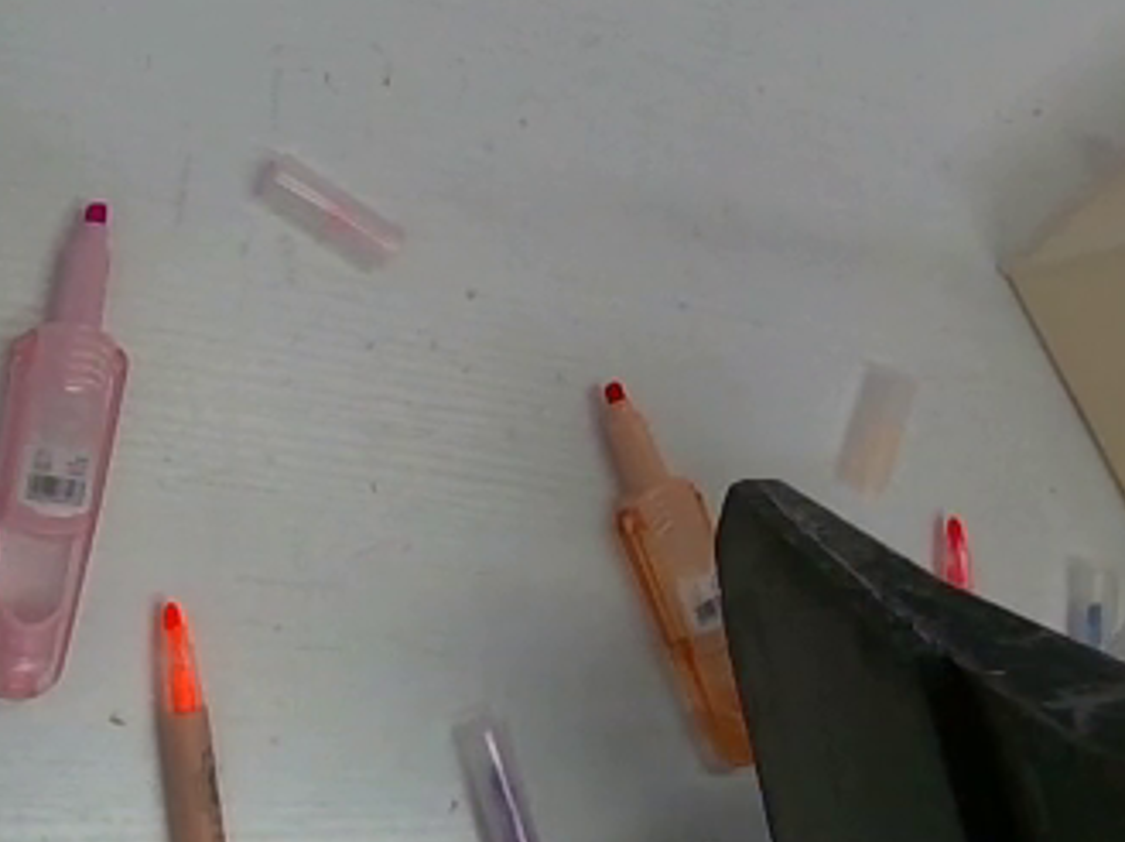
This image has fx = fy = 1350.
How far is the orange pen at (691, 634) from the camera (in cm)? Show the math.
Real size ≈ 10.9 cm
Edge pixels: (635, 410), (725, 769)
Size in pixels = √((725 - 635)² + (769 - 410)²) = 370 px
Depth = focal length · real size / size in pixels = 1350 · 10.9 / 370 = 39.8 cm
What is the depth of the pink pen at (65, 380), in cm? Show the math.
Real size ≈ 11.5 cm
Edge pixels: (18, 695), (91, 208)
Size in pixels = √((91 - 18)² + (695 - 208)²) = 492 px
Depth = focal length · real size / size in pixels = 1350 · 11.5 / 492 = 31.6 cm
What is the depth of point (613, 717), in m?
0.380
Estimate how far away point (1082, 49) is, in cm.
49.3
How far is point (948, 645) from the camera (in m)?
0.094
